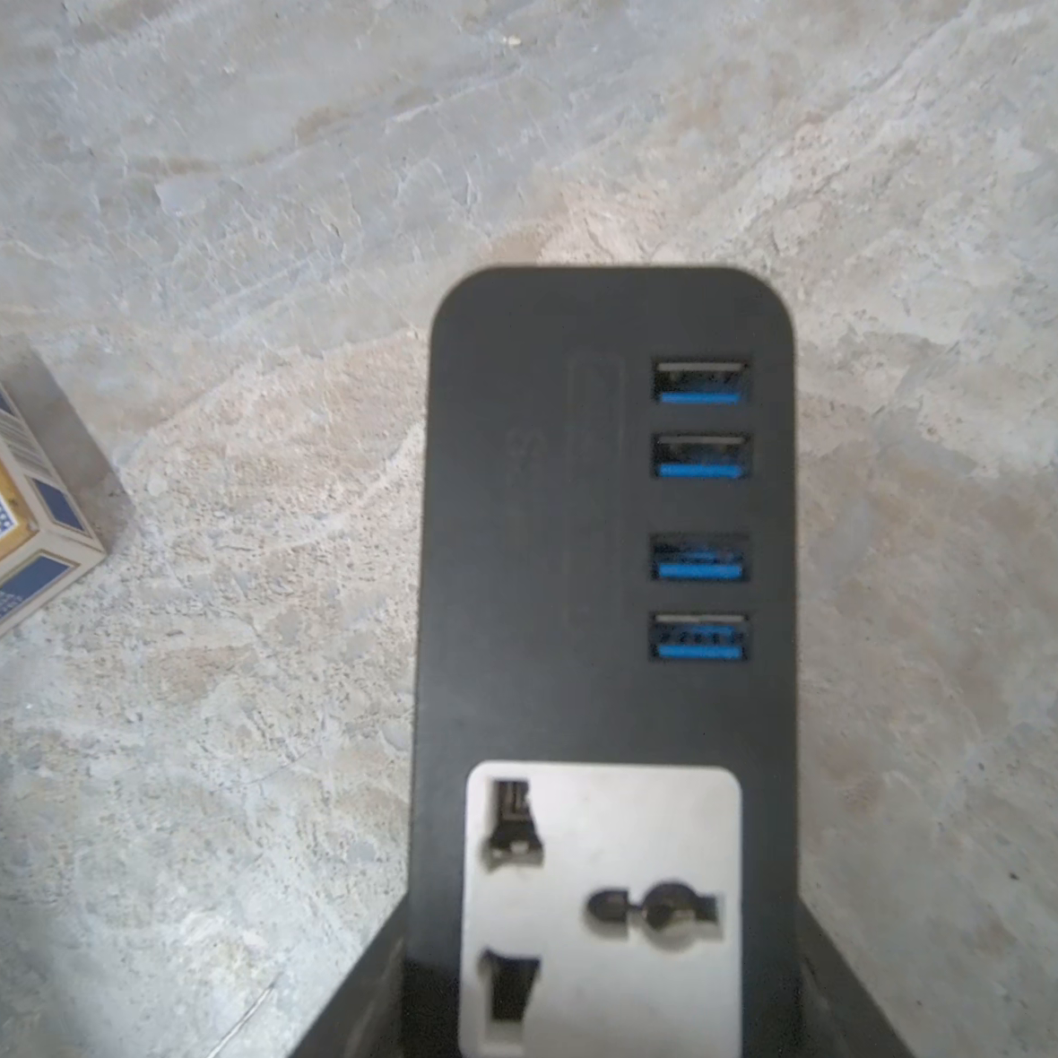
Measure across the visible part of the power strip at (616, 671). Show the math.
Real size: about 4.5 cm
Endpoints: (415, 671), (796, 671)
Apparent size = 796 - 415 = 381 px
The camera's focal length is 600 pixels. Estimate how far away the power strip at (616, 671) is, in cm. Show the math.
Depth = focal length * real size / apparent size = 600 * 4.5 / 381 = 7.1 cm
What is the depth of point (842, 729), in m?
0.132
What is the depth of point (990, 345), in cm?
15.7
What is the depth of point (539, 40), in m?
0.191
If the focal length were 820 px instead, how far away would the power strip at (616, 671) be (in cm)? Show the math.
Depth = focal length * real size / apparent size = 820 * 4.5 / 381 = 9.7 cm
